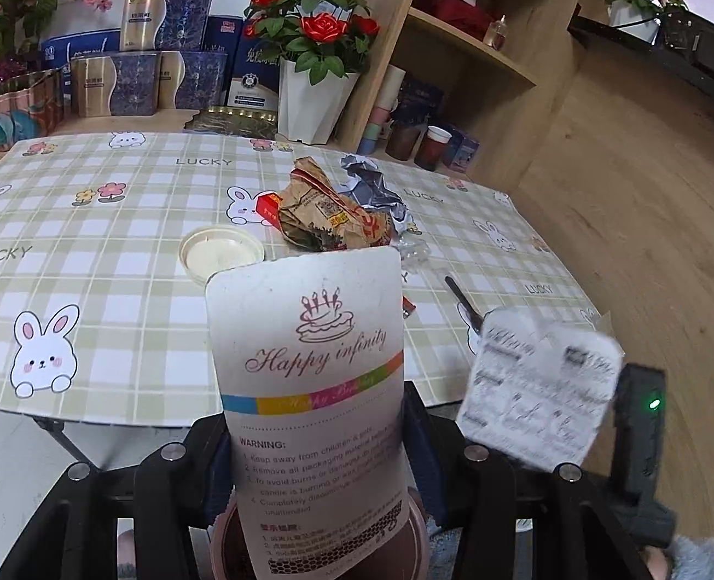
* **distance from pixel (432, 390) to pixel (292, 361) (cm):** 25.7
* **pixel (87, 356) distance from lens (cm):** 20.7
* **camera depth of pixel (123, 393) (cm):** 20.4
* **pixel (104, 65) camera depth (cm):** 48.5
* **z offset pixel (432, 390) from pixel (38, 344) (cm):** 12.5
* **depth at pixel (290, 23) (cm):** 47.4
